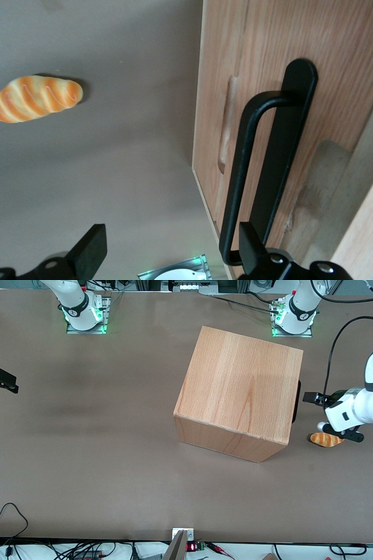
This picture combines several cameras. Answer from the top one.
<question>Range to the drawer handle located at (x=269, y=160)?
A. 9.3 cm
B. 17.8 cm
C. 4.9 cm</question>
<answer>B.</answer>
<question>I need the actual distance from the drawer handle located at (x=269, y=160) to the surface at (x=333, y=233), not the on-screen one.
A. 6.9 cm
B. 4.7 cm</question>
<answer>A.</answer>
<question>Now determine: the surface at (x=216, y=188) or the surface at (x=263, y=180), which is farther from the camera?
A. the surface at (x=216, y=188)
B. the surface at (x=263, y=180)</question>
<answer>A.</answer>
